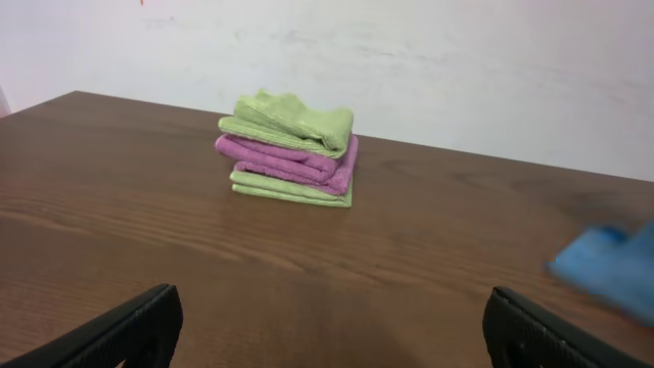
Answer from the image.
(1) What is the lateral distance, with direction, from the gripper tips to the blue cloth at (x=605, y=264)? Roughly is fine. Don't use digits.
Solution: Thirty-two centimetres right.
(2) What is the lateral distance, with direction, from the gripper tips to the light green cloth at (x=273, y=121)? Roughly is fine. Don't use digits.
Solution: Seven centimetres left.
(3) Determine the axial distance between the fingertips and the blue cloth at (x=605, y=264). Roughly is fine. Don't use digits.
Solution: Twenty-four centimetres.
